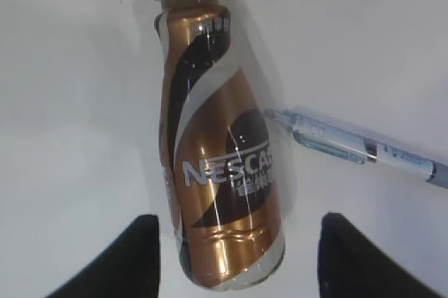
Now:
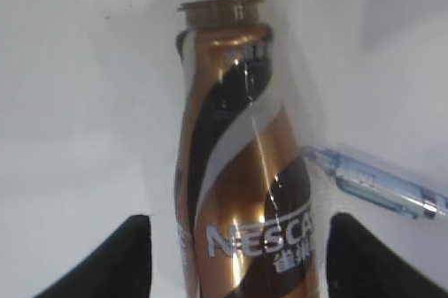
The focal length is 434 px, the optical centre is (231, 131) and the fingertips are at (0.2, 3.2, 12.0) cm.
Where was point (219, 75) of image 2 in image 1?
[187, 44]
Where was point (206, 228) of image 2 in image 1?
[182, 163]
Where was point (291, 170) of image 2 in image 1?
[249, 116]
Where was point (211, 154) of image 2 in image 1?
[183, 104]
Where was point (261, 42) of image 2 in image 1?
[218, 18]
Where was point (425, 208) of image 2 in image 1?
[367, 154]
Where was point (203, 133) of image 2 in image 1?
[177, 89]
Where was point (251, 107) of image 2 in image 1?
[214, 67]
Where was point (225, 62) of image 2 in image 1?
[191, 33]
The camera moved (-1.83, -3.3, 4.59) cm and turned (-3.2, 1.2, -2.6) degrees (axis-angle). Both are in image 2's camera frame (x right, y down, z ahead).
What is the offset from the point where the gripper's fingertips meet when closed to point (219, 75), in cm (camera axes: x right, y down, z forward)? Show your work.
Match in image 1: (187, 44)
Lens distortion: small
Corrected for the turn = (187, 44) rotated by (3.2, -1.2, 2.6) degrees = (182, 16)
Parallax in y = 16 - 75 = -59 px
Pixels from centre = 16 - 131 = -115 px
Depth = (focal length * move down - pixels from centre * move ahead) / parallax = (434 * (-3.3) - (-115) * 4.59) / (-59) = (-1432.2 - (-527.85)) / (-59) = -904.35 / (-59) = 15.3 cm
Right of the camera = (x - centre x) * depth / focal length = (219 - 231) * 15.3 / 434 = -0.4 cm
Down from the camera = (y - centre y) * depth / focal length = (75 - 131) * 15.3 / 434 = -2.0 cm
From the fingertips = (right, down, depth) - fingertips = (-0.4, -2.0, 15.3) - (0.2, 3.2, 12.0) = (-0.6, -5.2, 3.3) cm
Between the fingers? no
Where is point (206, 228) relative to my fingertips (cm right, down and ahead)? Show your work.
Match in image 1: (182, 163)
Lens distortion: small
Corrected for the turn = (182, 163) rotated by (3.2, -1.2, 2.6) degrees = (172, 136)
Parallax in y = 136 - 228 = -92 px
Pixels from centre = 136 - 131 = 5 px
Depth = (focal length * move down - pixels from centre * move ahead) / parallax = (434 * (-3.3) - 5 * 4.59) / (-92) = (-1432.2 - 22.95) / (-92) = -1455.15 / (-92) = 15.8 cm
Right of the camera = (x - centre x) * depth / focal length = (206 - 231) * 15.8 / 434 = -0.9 cm
Down from the camera = (y - centre y) * depth / focal length = (228 - 131) * 15.8 / 434 = 3.5 cm
From the fingertips = (right, down, depth) - fingertips = (-0.9, 3.5, 15.8) - (0.2, 3.2, 12.0) = (-1.1, 0.3, 3.8) cm
Between the fingers? no
